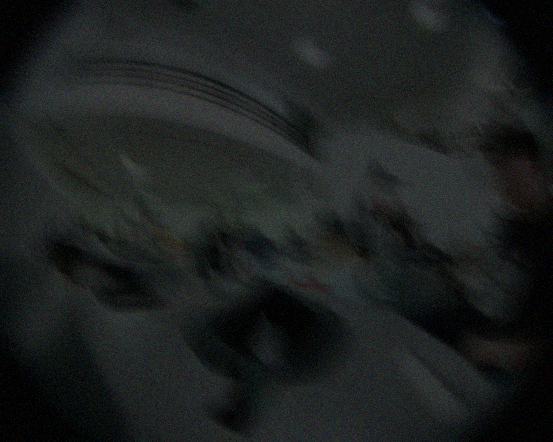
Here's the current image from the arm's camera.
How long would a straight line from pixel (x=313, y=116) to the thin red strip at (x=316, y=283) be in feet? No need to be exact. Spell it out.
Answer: Seventeen feet.
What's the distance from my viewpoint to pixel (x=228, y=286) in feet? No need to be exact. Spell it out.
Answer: Two feet.
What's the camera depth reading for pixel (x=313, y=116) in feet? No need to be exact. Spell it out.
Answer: Thirteen feet.
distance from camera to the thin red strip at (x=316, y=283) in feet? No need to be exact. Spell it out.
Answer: Two feet.
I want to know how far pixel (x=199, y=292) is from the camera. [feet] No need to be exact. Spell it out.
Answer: Six feet.
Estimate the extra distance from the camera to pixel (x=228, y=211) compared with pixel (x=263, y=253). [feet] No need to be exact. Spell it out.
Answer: Thirteen feet.
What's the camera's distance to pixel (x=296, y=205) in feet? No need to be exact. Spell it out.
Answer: Twenty feet.
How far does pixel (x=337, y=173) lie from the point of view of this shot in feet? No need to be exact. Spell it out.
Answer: Eleven feet.
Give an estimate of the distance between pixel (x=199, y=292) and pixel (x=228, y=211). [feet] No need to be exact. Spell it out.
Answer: Thirteen feet.
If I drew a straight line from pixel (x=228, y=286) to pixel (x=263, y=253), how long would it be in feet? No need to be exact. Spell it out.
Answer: Three feet.
